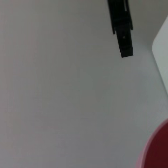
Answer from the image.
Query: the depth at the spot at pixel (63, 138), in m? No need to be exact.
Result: The depth is 0.47m.
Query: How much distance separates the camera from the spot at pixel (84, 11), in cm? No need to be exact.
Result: The depth is 80cm.
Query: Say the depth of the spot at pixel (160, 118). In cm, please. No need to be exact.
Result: 54cm.
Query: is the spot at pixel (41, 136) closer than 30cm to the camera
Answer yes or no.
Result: No
